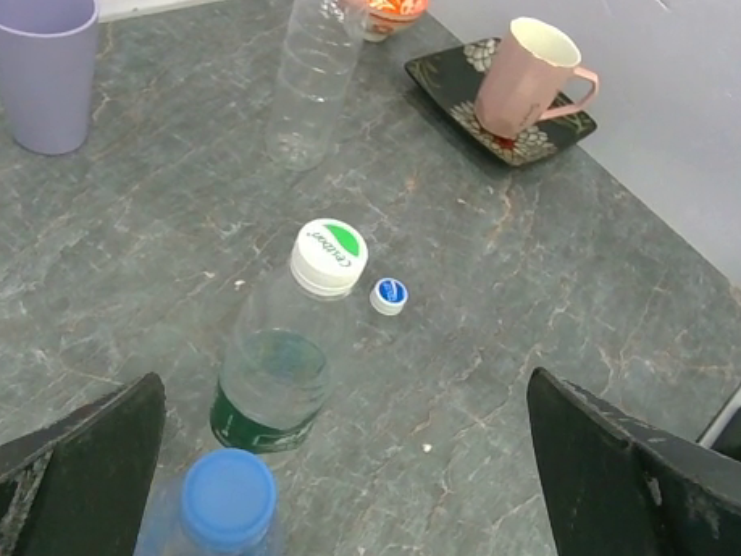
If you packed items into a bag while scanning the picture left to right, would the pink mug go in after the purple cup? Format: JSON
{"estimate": "yes"}
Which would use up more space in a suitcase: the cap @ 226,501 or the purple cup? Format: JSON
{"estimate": "the purple cup"}
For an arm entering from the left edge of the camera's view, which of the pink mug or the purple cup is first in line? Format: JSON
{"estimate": "the purple cup"}
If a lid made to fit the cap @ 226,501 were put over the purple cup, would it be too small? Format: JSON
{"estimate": "yes"}
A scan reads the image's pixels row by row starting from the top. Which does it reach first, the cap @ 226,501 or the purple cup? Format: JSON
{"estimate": "the purple cup"}
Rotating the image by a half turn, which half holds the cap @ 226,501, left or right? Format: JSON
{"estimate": "right"}
